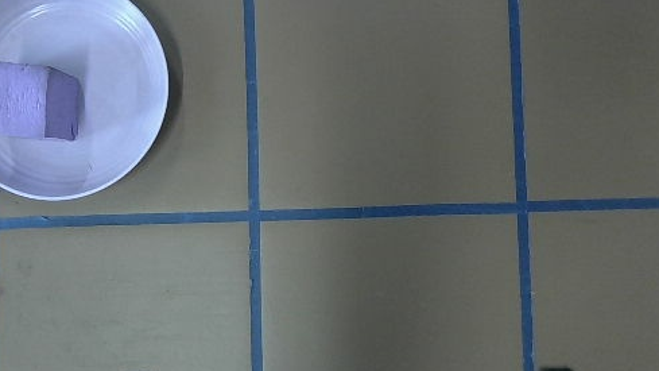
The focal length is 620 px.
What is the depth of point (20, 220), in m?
0.57
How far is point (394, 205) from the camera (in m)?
0.56
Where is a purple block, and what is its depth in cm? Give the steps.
Location: (26, 99)
Endpoints: (25, 138), (32, 66)
Size in the image = √((32 - 25)² + (138 - 66)²) = 72 px
True size ≈ 5.9 cm
Distance from the camera = focal length × true size / size in the image = 620 × 5.9 / 72 = 50.8 cm
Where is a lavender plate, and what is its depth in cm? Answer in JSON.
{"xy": [120, 66], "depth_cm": 57.0}
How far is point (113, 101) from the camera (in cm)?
56.8
